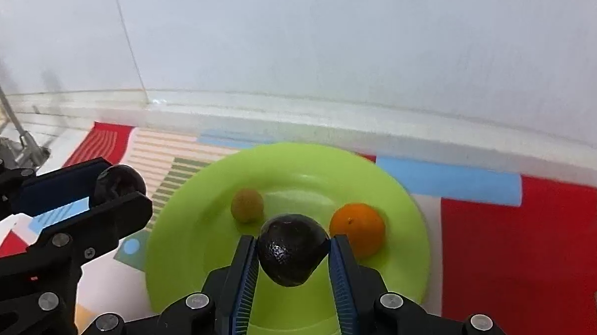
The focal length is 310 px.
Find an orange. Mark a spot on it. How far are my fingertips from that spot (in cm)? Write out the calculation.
Where the fingertips would meet: pixel (295, 245), depth ~ 12.9 cm
Orange: pixel (359, 230), depth ~ 20.5 cm
Ahead = object depth - fingertip depth = 20.5 - 12.9 = 7.6 cm
Right of the fingertips ~ 4.5 cm
Down from the fingertips ~ 1.1 cm
Total distance = sqrt(ahead**2 + right**2 + down**2) = sqrt(7.6**2 + 4.5**2 + 1.1**2) = 8.9 cm
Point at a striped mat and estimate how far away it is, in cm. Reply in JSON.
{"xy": [518, 242], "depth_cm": 21.2}
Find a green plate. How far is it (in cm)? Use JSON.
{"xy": [200, 267], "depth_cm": 22.2}
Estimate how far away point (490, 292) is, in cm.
18.7
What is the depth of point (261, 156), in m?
0.292
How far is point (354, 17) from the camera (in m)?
0.222
